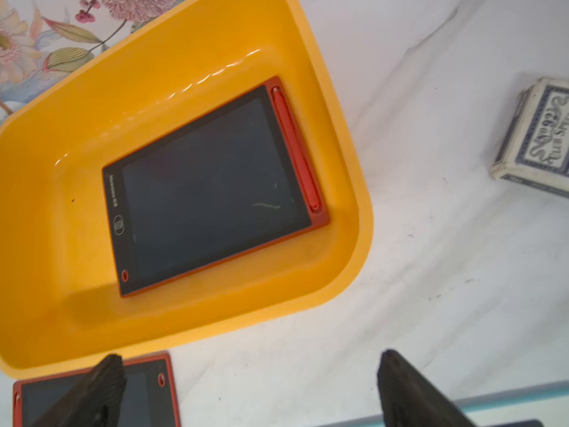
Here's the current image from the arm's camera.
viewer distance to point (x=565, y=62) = 23.4 cm
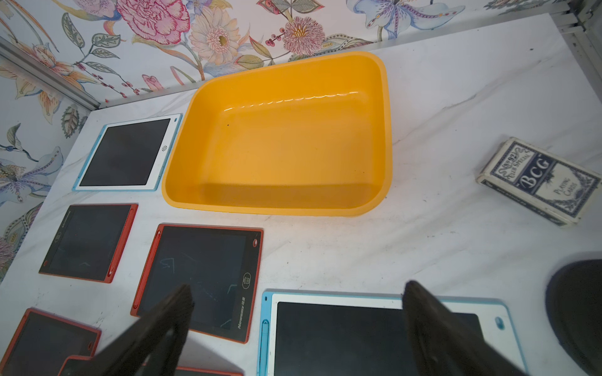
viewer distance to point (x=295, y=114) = 40.1 cm
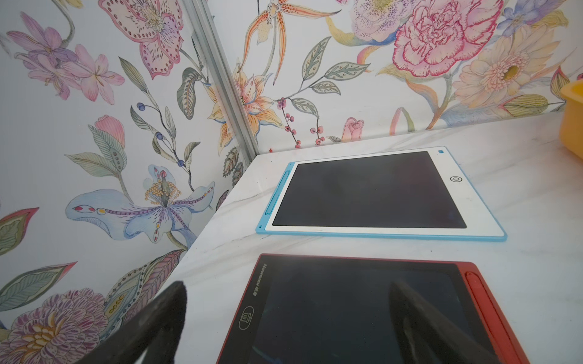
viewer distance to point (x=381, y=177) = 32.6 cm
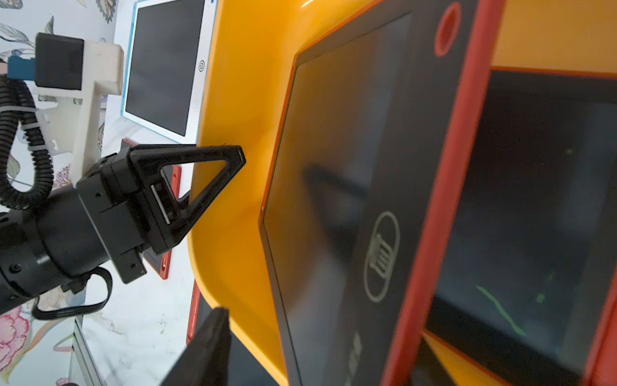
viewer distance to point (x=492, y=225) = 17.0 cm
